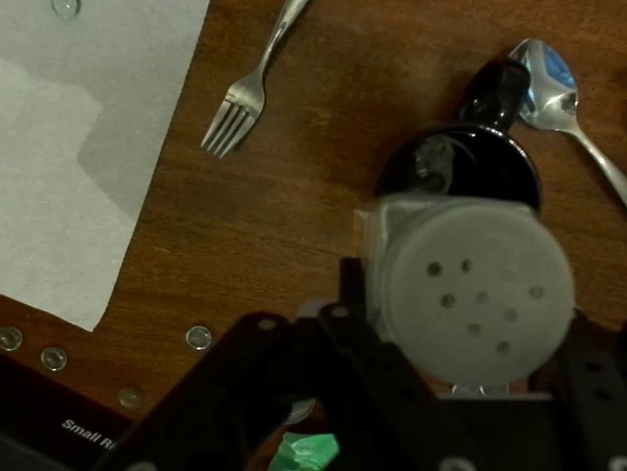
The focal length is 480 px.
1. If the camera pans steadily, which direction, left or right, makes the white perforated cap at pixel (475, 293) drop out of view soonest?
Left
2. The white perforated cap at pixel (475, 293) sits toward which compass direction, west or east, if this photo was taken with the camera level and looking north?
East
